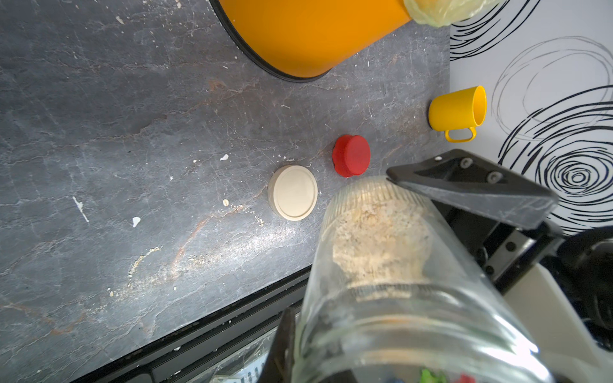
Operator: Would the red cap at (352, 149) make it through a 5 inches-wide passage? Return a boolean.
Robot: true
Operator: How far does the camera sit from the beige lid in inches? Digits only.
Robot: 12.5
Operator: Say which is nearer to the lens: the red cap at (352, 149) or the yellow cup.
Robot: red cap
